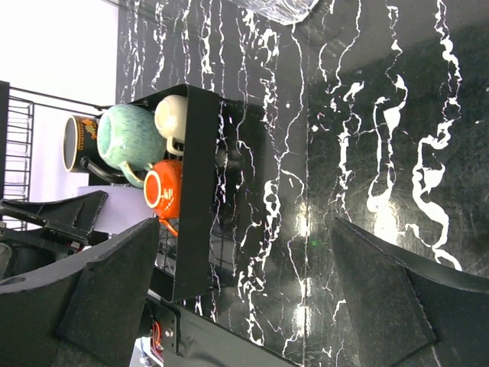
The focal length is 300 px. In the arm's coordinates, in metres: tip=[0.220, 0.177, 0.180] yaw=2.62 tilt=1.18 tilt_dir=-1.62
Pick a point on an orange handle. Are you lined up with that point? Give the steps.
Orange handle: pixel (165, 222)
Spot straight below the gripper: (388, 221)
Error right in the image: about -0.265 m
Error up in the image: about -0.002 m
Image right, in the arm's axes = (cos(yaw), sin(yaw)) = (cos(2.62), sin(2.62)) = (-0.867, 0.498)
Image up, in the arm's axes = (-sin(yaw), cos(yaw)) = (-0.498, -0.867)
Move = error right * image right + error up * image up = -0.265 * (-0.867, 0.498) + (-0.002) * (-0.498, -0.867) = (0.231, -0.130) m
Goal = tip + move = (0.220, 0.177) + (0.231, -0.130) = (0.451, 0.047) m
Distance to move = sqrt(0.231^2 + (-0.130)^2) = 0.265 m
Lined up (within 0.02 m)? 0.265 >= 0.02, so no
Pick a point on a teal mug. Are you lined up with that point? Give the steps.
Teal mug: pixel (130, 141)
Spot straight below the gripper: (388, 221)
Error right in the image: about -0.330 m
Error up in the image: about 0.117 m
Image right, in the arm's axes = (cos(yaw), sin(yaw)) = (cos(2.62), sin(2.62)) = (-0.867, 0.498)
Image up, in the arm's axes = (-sin(yaw), cos(yaw)) = (-0.498, -0.867)
Move = error right * image right + error up * image up = -0.330 * (-0.867, 0.498) + 0.117 * (-0.498, -0.867) = (0.228, -0.266) m
Goal = tip + move = (0.220, 0.177) + (0.228, -0.266) = (0.448, -0.089) m
Distance to move = sqrt(0.228^2 + (-0.266)^2) = 0.350 m
Lined up (within 0.02 m)? 0.350 >= 0.02, so no
